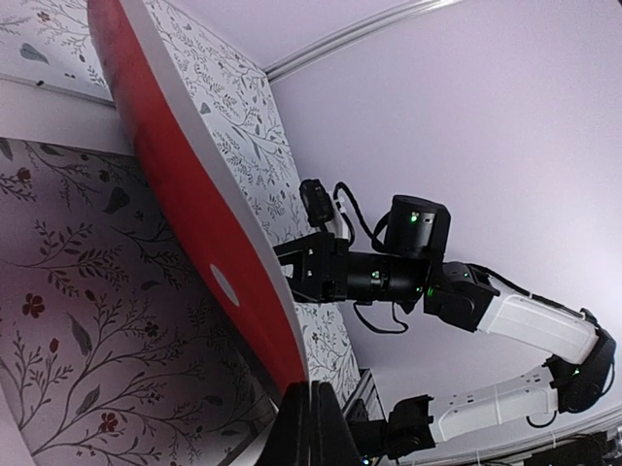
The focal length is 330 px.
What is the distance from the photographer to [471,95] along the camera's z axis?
23.41 inches

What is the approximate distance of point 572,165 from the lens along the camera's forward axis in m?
0.519

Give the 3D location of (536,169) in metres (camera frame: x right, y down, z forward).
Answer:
(0.460, -0.118, 0.550)

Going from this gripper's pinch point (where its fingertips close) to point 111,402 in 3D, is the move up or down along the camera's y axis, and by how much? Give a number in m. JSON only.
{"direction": "down", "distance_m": 0.073}

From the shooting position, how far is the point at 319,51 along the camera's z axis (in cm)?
70.1

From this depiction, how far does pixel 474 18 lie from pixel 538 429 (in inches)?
37.28

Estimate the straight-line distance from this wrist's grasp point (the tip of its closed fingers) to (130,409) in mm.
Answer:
188

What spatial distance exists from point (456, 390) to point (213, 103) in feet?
2.384

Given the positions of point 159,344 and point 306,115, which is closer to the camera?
point 159,344

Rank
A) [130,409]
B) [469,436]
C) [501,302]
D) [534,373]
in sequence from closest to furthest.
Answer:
[130,409] < [501,302] < [534,373] < [469,436]

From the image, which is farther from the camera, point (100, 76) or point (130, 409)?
point (100, 76)

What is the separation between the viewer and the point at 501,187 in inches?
22.80

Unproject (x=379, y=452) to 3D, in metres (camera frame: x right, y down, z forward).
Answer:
(0.111, 0.349, 0.426)

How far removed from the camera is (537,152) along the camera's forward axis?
21.57 inches

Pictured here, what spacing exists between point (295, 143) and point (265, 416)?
56.8 centimetres

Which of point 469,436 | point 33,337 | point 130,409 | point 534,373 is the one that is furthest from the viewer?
point 469,436

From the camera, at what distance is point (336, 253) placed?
33.3cm

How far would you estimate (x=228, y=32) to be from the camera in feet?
1.834

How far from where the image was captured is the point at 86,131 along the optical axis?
0.781 ft

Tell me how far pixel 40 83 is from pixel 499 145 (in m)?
0.721

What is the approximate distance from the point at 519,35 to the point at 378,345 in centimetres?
75.7

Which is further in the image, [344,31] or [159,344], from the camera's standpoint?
[344,31]

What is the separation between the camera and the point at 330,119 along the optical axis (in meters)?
0.707

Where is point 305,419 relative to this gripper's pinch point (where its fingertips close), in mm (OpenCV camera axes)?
(-1, -5, -22)

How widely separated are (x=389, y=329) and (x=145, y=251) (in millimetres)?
538

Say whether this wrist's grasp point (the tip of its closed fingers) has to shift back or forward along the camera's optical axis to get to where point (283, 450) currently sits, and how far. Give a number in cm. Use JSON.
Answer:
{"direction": "back", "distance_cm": 3.5}

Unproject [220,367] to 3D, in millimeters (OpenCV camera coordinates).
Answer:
(-88, 139, 303)
